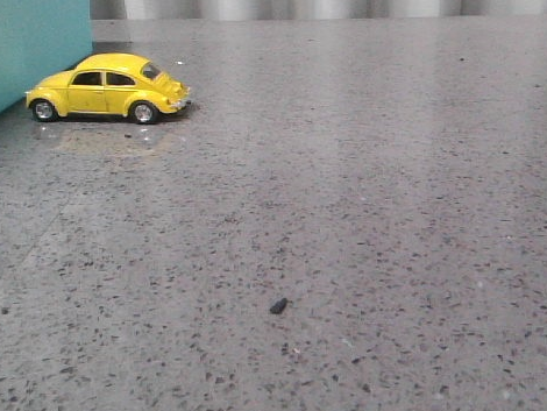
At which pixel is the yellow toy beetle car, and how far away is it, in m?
(132, 85), 0.379 m
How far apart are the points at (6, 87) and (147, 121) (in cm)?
11.3
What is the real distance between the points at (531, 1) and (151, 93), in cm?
53.3
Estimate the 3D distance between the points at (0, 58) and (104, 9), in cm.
42.7
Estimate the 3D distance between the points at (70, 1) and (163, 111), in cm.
19.5
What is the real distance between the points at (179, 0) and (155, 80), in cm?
40.8
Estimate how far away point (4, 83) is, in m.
0.403
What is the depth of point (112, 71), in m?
0.379
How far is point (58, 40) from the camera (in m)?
0.490
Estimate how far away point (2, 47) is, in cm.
40.3
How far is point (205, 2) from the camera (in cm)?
80.1
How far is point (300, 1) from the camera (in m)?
0.793
